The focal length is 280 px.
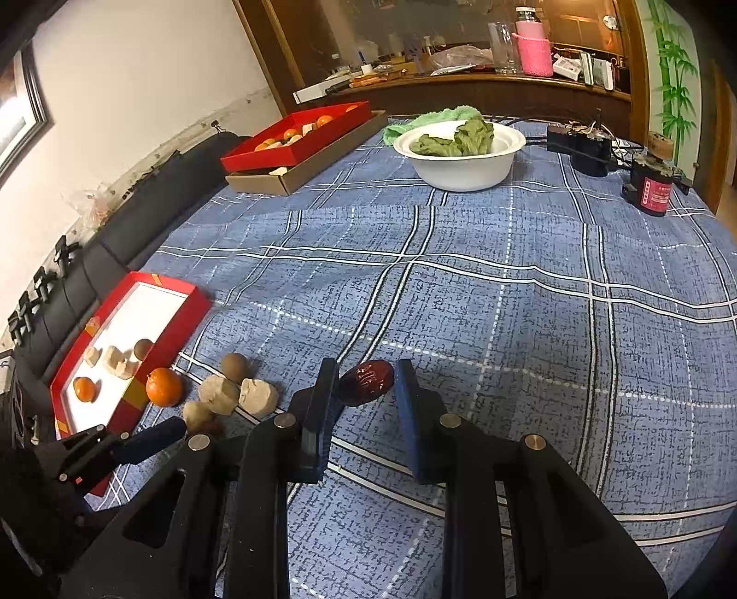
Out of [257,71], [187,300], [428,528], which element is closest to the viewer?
[428,528]

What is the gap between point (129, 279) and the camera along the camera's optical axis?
0.362 m

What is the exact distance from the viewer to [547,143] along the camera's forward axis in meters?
0.296

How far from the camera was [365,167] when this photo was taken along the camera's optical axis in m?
0.391

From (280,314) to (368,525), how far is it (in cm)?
17.0

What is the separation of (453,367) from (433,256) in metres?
0.099

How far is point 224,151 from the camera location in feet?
3.606

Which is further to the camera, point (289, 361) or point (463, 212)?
point (463, 212)

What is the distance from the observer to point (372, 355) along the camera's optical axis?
179 millimetres

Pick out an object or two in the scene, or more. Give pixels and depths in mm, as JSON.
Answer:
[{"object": "bench", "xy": [530, 277], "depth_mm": 180}, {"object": "red date", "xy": [367, 380], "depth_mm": 123}]

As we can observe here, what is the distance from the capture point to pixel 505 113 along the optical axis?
0.517 m

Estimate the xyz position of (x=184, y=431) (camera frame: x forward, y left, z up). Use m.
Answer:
(0.159, 0.131, -0.095)

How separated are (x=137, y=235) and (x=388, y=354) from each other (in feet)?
4.303

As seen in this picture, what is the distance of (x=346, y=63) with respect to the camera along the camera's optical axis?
929 millimetres

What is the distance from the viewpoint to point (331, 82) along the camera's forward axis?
32.51 inches

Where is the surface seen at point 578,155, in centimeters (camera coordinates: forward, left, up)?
(24.0, -26.3, 17.9)

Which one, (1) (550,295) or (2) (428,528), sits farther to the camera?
(1) (550,295)

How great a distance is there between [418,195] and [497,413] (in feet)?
0.790
